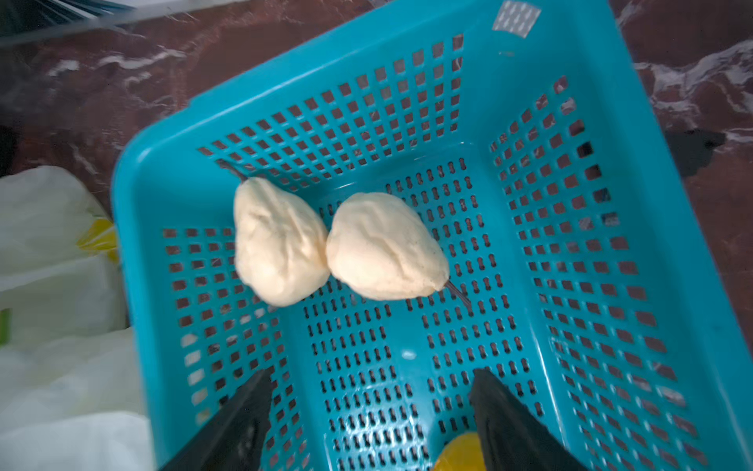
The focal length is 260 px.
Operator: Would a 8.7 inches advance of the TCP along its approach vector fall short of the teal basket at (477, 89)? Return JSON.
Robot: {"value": false}
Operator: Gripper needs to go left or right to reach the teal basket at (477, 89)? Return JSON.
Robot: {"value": "right"}
